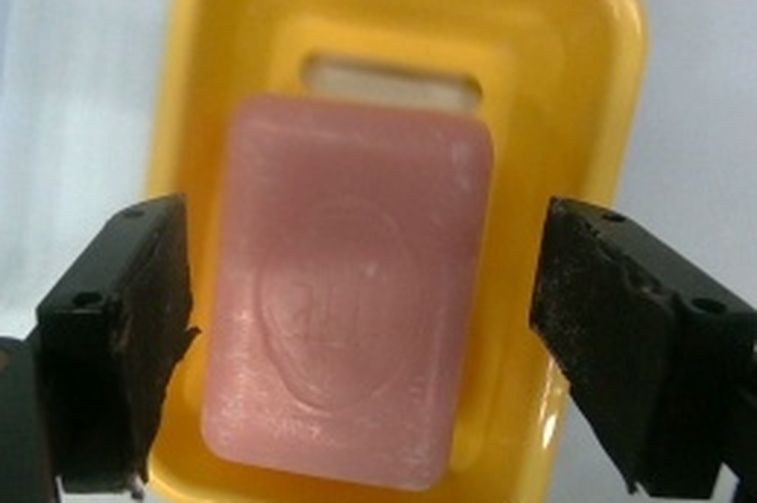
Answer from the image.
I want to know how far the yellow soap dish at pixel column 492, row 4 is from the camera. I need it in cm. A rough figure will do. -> 13 cm
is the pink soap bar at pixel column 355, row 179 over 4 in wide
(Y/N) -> N
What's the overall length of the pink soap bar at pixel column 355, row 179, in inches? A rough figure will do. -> 3 in
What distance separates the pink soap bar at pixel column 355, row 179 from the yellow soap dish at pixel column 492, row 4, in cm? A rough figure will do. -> 5 cm
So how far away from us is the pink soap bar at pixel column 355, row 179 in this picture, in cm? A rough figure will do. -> 12 cm
